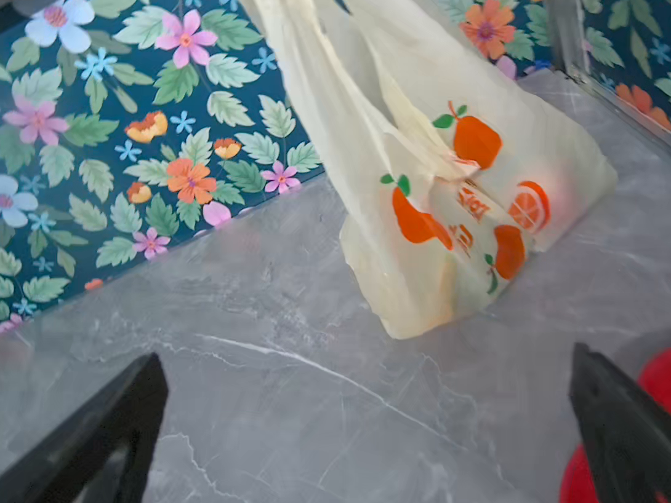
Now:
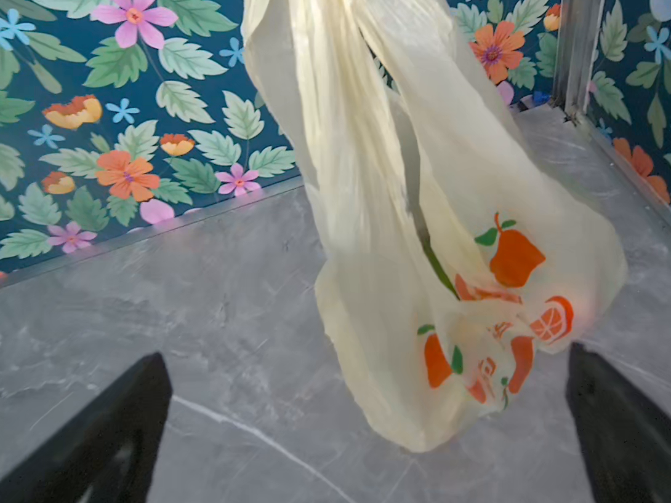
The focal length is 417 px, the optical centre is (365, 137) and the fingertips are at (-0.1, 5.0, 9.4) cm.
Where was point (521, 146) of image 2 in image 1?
[460, 44]
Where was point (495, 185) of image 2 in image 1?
[443, 75]
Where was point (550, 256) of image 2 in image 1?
[510, 141]
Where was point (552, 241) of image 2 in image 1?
[510, 127]
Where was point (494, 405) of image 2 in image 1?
[478, 275]
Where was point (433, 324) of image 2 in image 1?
[392, 174]
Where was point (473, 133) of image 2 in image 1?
[405, 19]
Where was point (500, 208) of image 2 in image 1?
[453, 96]
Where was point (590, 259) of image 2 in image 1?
[553, 145]
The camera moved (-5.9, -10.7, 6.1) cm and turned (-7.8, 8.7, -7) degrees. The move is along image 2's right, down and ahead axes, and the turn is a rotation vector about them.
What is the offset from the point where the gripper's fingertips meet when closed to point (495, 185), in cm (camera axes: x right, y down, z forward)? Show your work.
Same point in image 1: (443, 75)
Lens distortion: small
Without the rotation = (443, 75) rotated by (7.8, -8.7, 7) degrees = (391, 23)
Shift in y = 23 - 185 = -162 px
Pixels from centre = 23 - 137 = -114 px
Depth = (focal length * move down - pixels from centre * move ahead) / shift = (417 * (-10.7) - (-114) * 6.1) / (-162) = (-4461.9 - (-695.4)) / (-162) = -3766.5 / (-162) = 23.2 cm
Right of the camera ~ 7.2 cm
Down from the camera ~ 2.5 cm
Offset = (right, down, depth) - fingertips = (7.2, 2.5, 23.2) - (-0.1, 5.0, 9.4) = (7.3, -2.5, 13.8) cm
Between the fingers? no
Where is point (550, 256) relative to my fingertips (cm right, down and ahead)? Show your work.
Same point in image 1: (510, 141)
Lens distortion: small
Without the rotation = (510, 141) rotated by (7.8, -8.7, 7) degrees = (445, 98)
Shift in y = 98 - 256 = -158 px
Pixels from centre = 98 - 137 = -39 px
Depth = (focal length * move down - pixels from centre * move ahead) / shift = (417 * (-10.7) - (-39) * 6.1) / (-158) = (-4461.9 - (-237.9)) / (-158) = -4224 / (-158) = 26.7 cm
Right of the camera ~ 11.8 cm
Down from the camera ~ 7.2 cm
Offset = (right, down, depth) - fingertips = (11.8, 7.2, 26.7) - (-0.1, 5.0, 9.4) = (11.9, 2.2, 17.3) cm
Between the fingers? no
